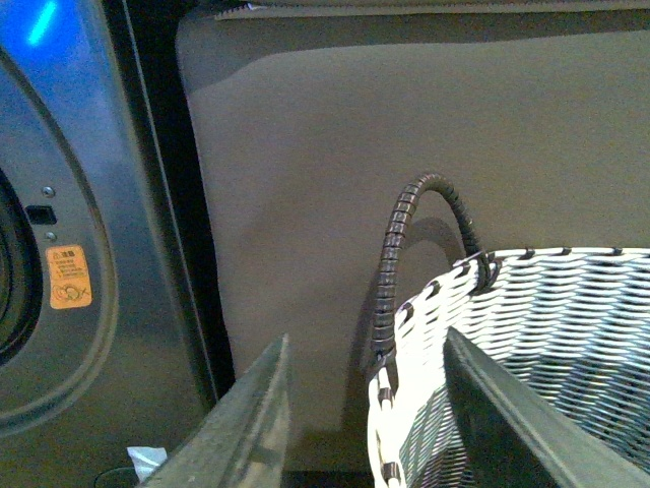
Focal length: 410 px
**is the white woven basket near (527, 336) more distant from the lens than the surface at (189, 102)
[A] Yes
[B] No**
A

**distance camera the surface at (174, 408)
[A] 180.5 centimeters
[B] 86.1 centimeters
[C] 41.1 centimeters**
C

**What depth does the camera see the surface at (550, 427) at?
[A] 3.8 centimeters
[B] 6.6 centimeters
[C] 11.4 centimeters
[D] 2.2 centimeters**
B

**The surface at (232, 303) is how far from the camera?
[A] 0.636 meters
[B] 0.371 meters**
B

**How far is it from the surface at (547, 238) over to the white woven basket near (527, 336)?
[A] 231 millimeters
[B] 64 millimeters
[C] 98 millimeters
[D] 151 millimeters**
C

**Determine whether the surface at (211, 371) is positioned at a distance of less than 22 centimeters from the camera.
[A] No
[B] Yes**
A

